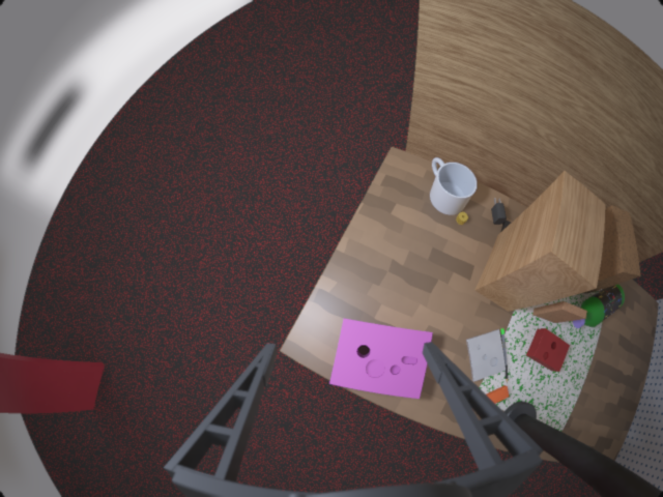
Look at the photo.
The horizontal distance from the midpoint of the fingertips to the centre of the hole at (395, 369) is 0.078 m.
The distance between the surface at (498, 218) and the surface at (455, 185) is 0.128 m.
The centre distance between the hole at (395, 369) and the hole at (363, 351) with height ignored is 0.064 m.
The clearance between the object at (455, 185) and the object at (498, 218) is 0.063 m.
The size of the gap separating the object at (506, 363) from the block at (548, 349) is 0.051 m.
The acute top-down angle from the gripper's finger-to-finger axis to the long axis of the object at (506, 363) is 85°.
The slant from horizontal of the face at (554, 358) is 0°.
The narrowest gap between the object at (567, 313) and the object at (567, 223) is 0.060 m.
